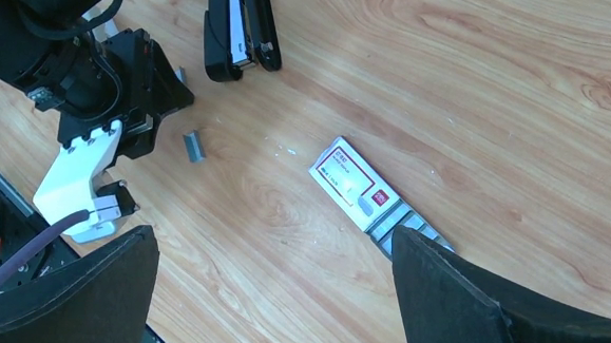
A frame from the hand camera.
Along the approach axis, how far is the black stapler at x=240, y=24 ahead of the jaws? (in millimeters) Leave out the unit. 273
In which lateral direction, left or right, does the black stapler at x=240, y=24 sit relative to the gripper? left
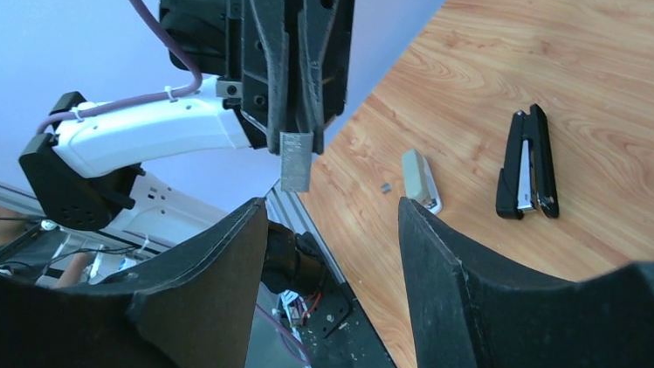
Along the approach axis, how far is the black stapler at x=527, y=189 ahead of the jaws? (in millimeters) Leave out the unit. 175
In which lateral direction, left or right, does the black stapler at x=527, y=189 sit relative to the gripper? right
